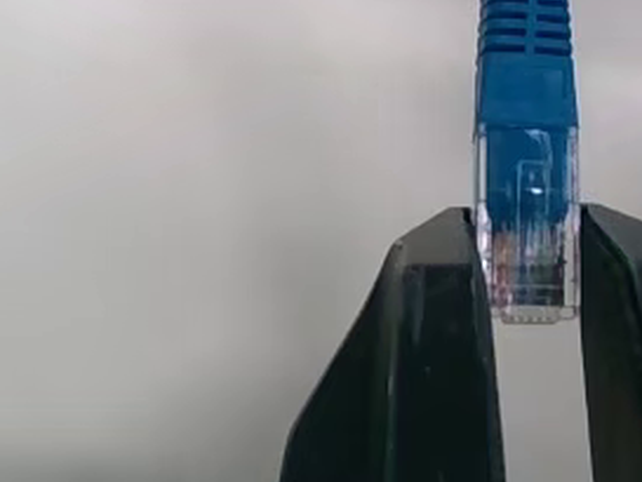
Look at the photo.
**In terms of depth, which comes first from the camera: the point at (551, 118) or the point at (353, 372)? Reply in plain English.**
The point at (353, 372) is closer to the camera.

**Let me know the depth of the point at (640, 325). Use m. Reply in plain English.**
It's roughly 0.071 metres from the lens.

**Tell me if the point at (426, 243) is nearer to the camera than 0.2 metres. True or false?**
true

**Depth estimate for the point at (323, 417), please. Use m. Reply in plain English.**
About 0.069 metres.

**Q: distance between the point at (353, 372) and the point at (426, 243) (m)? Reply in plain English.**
I get 0.018 metres.

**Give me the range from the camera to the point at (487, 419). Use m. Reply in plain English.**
Roughly 0.065 metres.

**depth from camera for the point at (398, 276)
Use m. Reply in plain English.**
Close to 0.080 metres.

